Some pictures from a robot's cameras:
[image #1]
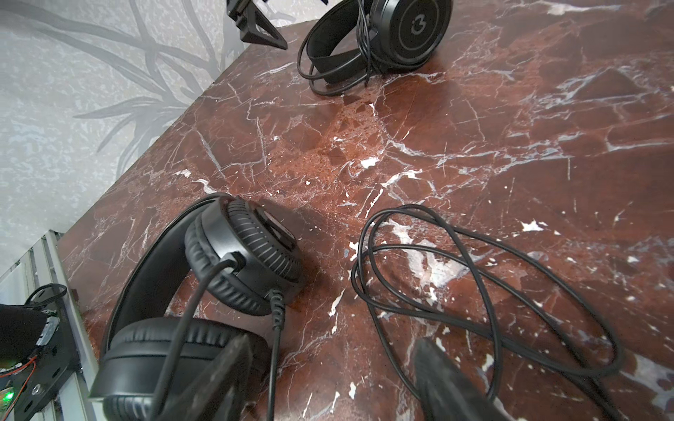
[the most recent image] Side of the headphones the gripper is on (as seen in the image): right
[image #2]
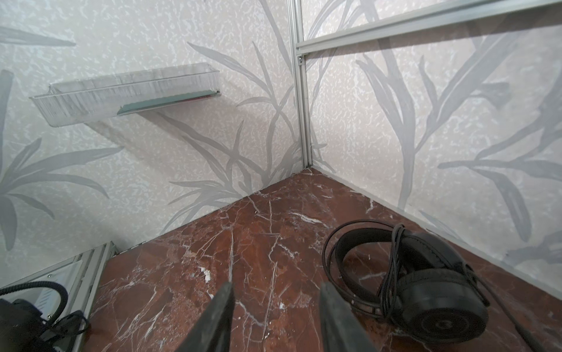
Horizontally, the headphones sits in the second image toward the right.
